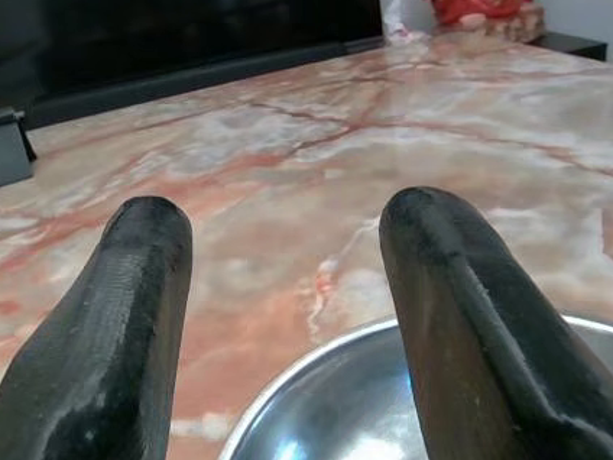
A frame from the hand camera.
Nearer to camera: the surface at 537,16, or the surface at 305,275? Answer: The surface at 305,275
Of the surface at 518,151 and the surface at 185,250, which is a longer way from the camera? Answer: The surface at 518,151
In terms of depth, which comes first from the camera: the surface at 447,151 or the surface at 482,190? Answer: The surface at 482,190
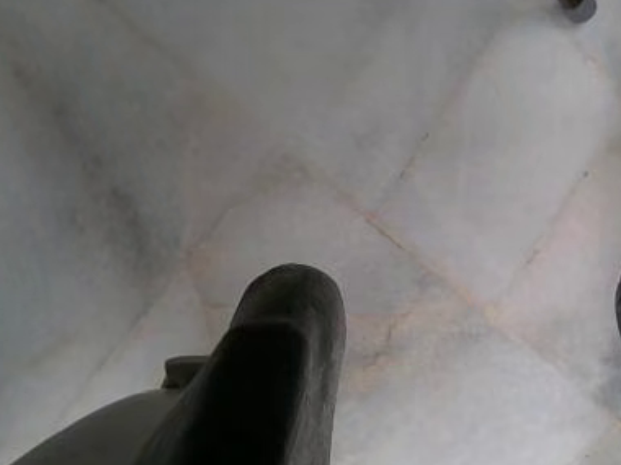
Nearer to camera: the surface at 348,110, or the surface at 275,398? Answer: The surface at 275,398
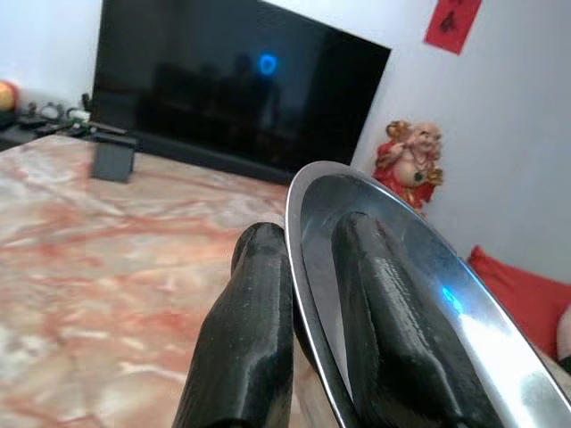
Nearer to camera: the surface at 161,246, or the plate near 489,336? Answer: The plate near 489,336
